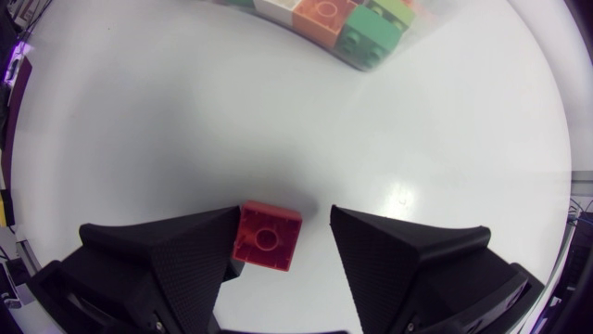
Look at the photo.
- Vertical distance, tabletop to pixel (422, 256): 8.3 cm
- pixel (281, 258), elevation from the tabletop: 2.0 cm
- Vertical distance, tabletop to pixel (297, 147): 0.0 cm
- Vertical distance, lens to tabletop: 12.7 cm
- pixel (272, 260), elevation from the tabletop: 1.9 cm
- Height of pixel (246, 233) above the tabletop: 1.8 cm
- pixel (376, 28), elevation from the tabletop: 3.6 cm
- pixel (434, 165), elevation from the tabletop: 0.0 cm
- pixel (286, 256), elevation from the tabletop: 2.0 cm
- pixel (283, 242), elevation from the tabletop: 1.9 cm
